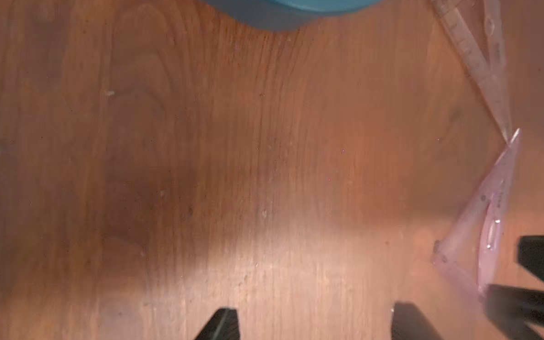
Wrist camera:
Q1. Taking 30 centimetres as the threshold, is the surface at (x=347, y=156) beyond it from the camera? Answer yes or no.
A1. No.

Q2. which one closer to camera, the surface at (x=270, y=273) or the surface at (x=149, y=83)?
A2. The surface at (x=149, y=83).

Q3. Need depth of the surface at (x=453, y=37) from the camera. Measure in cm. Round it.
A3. 18 centimetres.

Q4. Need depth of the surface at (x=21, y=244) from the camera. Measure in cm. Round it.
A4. 15 centimetres.

